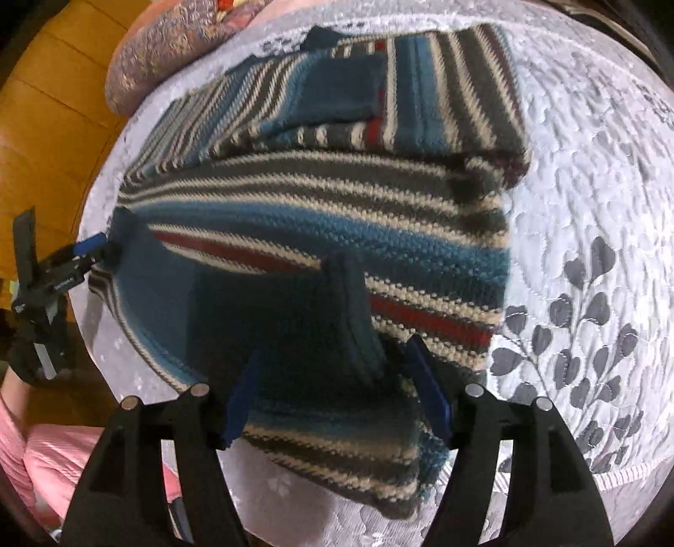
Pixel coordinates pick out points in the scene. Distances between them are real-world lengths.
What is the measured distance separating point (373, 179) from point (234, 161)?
0.146 metres

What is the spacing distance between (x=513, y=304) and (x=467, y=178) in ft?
0.254

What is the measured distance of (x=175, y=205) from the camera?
0.792 feet

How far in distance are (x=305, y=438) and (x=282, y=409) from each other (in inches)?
0.93

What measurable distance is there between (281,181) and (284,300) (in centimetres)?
9.4

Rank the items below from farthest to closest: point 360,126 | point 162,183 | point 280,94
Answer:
point 162,183, point 280,94, point 360,126

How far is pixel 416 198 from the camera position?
146 mm

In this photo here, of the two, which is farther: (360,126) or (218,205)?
(218,205)

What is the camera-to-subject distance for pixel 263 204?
0.192 meters

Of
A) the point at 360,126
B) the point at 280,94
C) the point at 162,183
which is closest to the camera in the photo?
the point at 360,126

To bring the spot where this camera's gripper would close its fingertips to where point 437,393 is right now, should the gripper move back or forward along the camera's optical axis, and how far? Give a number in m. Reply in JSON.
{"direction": "back", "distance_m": 0.054}

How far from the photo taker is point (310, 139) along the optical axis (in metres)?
0.177

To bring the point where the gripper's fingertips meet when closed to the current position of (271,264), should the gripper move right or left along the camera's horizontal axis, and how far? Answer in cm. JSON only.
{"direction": "left", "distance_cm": 4.7}

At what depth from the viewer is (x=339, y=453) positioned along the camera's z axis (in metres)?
0.121

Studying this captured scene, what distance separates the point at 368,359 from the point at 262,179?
0.162 meters

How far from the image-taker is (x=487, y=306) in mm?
116

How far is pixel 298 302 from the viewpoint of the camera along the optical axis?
0.157 meters

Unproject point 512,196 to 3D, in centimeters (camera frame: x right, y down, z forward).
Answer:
(11.1, -5.1, 13.2)

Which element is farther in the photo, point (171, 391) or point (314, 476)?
point (171, 391)

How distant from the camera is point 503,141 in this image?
0.354 ft

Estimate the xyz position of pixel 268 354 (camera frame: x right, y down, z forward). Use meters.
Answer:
(-0.044, 0.050, 0.157)

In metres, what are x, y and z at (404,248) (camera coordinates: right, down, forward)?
(0.038, -0.016, 0.144)

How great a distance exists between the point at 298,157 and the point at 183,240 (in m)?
0.139

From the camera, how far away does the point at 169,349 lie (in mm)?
195

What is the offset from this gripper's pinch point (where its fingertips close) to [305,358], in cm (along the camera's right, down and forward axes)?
(-2.0, 1.2, 1.7)

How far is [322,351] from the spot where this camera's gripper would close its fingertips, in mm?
17

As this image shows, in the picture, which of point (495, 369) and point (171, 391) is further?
point (171, 391)
